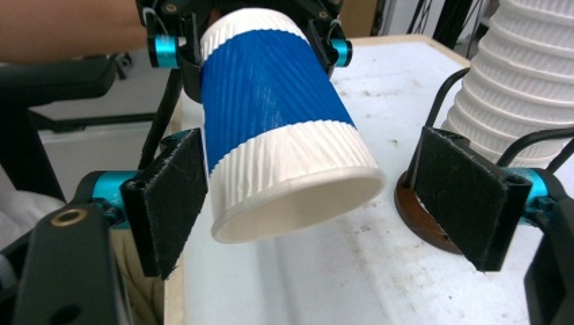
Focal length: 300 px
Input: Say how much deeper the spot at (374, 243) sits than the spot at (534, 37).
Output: roughly 9.8 cm
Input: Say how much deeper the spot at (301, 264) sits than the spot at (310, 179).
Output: roughly 15.4 cm
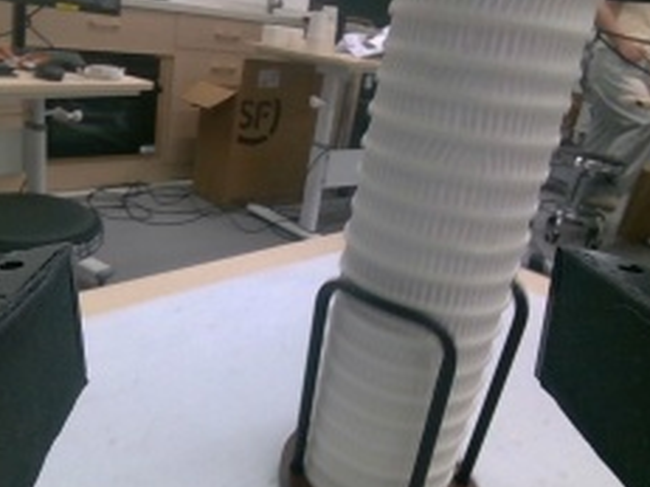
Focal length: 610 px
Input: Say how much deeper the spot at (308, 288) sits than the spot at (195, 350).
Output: roughly 13.6 cm
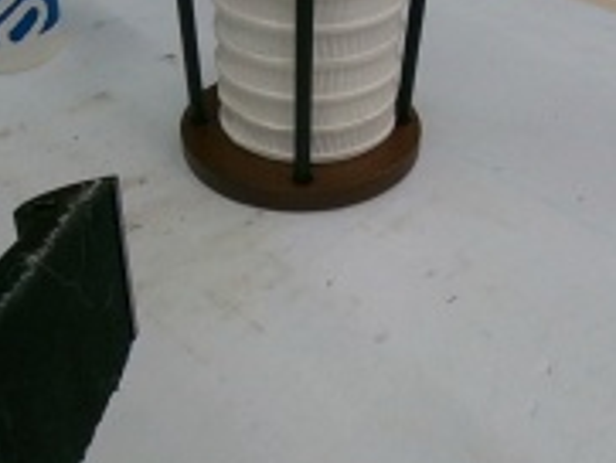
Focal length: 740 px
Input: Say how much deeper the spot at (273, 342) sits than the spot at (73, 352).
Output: roughly 15.7 cm
